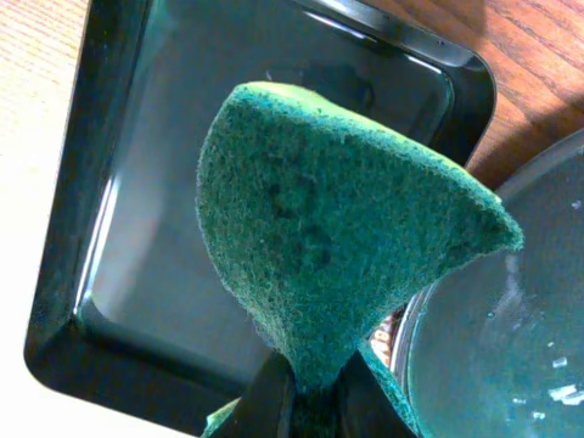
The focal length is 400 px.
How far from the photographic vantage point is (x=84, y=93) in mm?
197

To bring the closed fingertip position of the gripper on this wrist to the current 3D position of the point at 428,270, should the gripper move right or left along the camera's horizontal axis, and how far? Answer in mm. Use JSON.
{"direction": "right", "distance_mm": 21}

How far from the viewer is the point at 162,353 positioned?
11.32 inches

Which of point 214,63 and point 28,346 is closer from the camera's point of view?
point 214,63

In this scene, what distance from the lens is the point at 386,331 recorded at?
0.269m

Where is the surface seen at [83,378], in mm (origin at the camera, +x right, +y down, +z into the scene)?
(-137, 105, 266)

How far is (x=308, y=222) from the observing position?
72 millimetres

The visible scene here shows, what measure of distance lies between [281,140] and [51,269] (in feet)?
0.714

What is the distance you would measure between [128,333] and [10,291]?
0.281 feet

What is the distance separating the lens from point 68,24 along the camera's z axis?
8.74 inches

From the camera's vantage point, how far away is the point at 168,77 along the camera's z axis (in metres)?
0.225

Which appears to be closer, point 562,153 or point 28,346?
point 562,153

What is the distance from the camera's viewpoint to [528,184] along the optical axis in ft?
0.726

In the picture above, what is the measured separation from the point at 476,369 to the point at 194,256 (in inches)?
8.17

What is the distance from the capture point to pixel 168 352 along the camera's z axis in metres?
0.287

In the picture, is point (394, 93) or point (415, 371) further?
point (415, 371)

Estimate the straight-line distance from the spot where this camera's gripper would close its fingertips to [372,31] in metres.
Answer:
0.175

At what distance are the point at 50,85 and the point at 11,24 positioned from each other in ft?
0.115

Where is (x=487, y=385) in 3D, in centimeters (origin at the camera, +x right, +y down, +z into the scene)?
(13.8, 11.7, 27.0)

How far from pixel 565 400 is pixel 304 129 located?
12.36 inches

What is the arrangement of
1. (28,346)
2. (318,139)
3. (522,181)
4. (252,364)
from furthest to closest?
(252,364) → (28,346) → (522,181) → (318,139)

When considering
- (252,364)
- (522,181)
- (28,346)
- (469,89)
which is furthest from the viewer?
(252,364)

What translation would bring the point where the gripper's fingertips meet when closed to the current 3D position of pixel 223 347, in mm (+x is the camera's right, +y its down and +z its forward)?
(-53, 57, 187)

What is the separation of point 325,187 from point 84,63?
6.67 inches

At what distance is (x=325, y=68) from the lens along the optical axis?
8.51 inches

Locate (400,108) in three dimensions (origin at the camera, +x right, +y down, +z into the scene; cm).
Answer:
(6.1, -6.2, 21.9)

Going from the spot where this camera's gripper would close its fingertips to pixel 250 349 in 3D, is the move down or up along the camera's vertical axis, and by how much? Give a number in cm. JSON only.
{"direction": "down", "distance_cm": 5.9}
